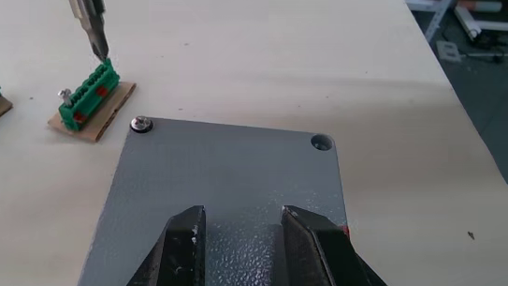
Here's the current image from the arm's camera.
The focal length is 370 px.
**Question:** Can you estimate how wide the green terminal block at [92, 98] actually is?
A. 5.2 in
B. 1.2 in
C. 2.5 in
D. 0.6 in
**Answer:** D.

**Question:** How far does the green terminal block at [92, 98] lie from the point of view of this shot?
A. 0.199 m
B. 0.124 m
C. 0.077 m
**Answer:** A.

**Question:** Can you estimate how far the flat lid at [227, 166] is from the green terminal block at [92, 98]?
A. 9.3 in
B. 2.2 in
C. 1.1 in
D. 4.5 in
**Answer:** D.

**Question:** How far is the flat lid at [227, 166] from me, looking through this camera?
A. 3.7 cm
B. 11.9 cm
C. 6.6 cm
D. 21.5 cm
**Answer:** B.

